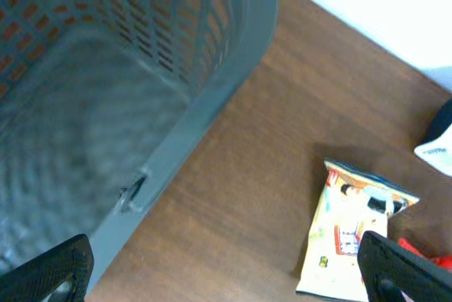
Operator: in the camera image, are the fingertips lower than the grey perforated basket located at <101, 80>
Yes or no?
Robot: Yes.
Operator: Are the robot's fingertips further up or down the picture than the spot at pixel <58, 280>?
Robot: The robot's fingertips are further up in the picture.
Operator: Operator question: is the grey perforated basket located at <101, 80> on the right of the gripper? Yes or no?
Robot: no
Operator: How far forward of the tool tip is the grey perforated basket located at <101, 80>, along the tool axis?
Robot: 0.327 m along the approach axis.
